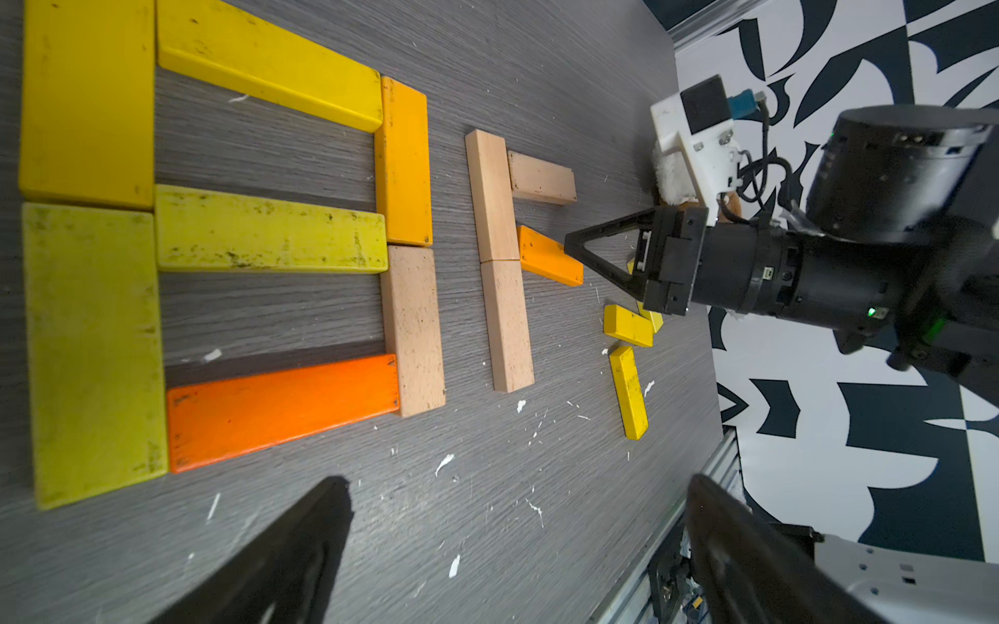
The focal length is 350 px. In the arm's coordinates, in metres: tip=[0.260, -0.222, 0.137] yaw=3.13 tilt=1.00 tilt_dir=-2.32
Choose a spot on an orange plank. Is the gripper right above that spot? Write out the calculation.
Orange plank: pixel (234, 417)
Spot straight below the gripper: (336, 443)
Offset right in the image ≈ -0.046 m
Offset up in the image ≈ 0.015 m
Image right, in the arm's axes = (cos(yaw), sin(yaw)) = (cos(3.13), sin(3.13)) = (-1.000, 0.012)
Image up, in the arm's axes = (-sin(yaw), cos(yaw)) = (-0.012, -1.000)
Move = offset right × image right + offset up × image up = -0.046 × (-1.000, 0.012) + 0.015 × (-0.012, -1.000) = (0.046, -0.016) m
Target = tip + move = (0.260, -0.222) + (0.046, -0.016) = (0.306, -0.238) m
Length of the move = √(0.046² + (-0.016)²) = 0.049 m
Lined up (within 0.02 m)? 0.049 ≥ 0.02, so no
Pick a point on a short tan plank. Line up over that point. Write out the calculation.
Short tan plank: pixel (411, 315)
Spot straight below the gripper: (336, 443)
Offset right in the image ≈ 0.029 m
Offset up in the image ≈ 0.063 m
Image right, in the arm's axes = (cos(yaw), sin(yaw)) = (cos(3.13), sin(3.13)) = (-1.000, 0.012)
Image up, in the arm's axes = (-sin(yaw), cos(yaw)) = (-0.012, -1.000)
Move = offset right × image right + offset up × image up = 0.029 × (-1.000, 0.012) + 0.063 × (-0.012, -1.000) = (-0.030, -0.063) m
Target = tip + move = (0.260, -0.222) + (-0.030, -0.063) = (0.230, -0.285) m
Length of the move = √((-0.030)² + (-0.063)²) = 0.070 m
Already lined up (within 0.02 m)? 0.070 ≥ 0.02, so no
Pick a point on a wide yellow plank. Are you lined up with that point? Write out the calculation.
Wide yellow plank: pixel (220, 46)
Spot straight below the gripper: (336, 443)
Offset right in the image ≈ -0.070 m
Offset up in the image ≈ 0.159 m
Image right, in the arm's axes = (cos(yaw), sin(yaw)) = (cos(3.13), sin(3.13)) = (-1.000, 0.012)
Image up, in the arm's axes = (-sin(yaw), cos(yaw)) = (-0.012, -1.000)
Move = offset right × image right + offset up × image up = -0.070 × (-1.000, 0.012) + 0.159 × (-0.012, -1.000) = (0.068, -0.160) m
Target = tip + move = (0.260, -0.222) + (0.068, -0.160) = (0.328, -0.382) m
Length of the move = √(0.068² + (-0.160)²) = 0.174 m
Lined up (within 0.02 m)? 0.174 ≥ 0.02, so no
